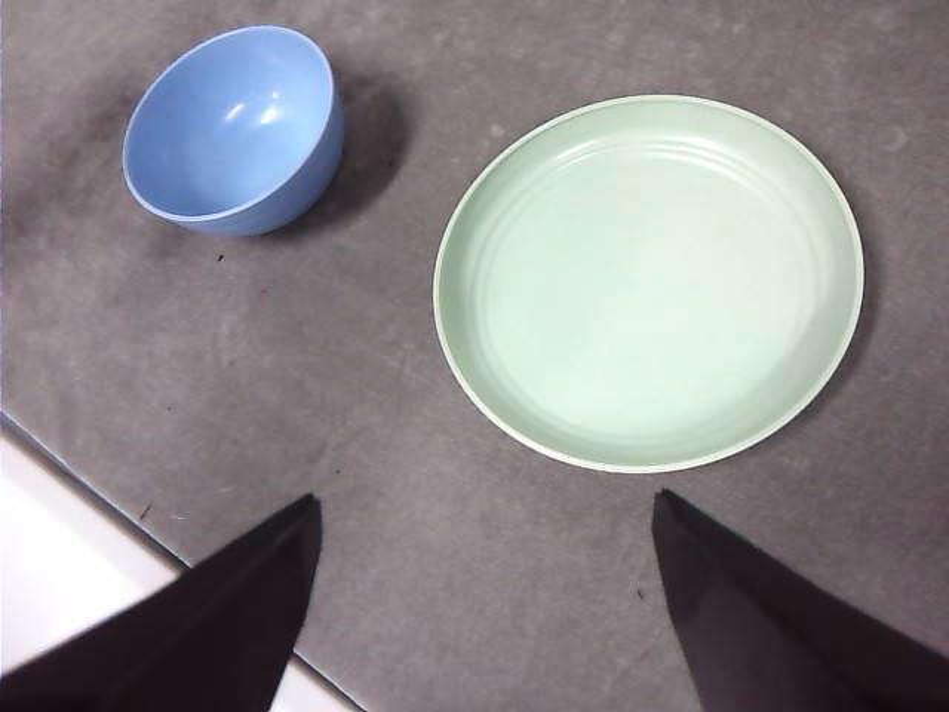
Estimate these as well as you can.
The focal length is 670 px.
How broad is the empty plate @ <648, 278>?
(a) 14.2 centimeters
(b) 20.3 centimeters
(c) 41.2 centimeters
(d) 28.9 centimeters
(b) 20.3 centimeters
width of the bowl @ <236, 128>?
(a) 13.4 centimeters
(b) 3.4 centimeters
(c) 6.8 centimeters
(a) 13.4 centimeters
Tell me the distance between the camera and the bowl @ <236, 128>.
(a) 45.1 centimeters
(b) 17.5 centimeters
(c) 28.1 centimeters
(a) 45.1 centimeters
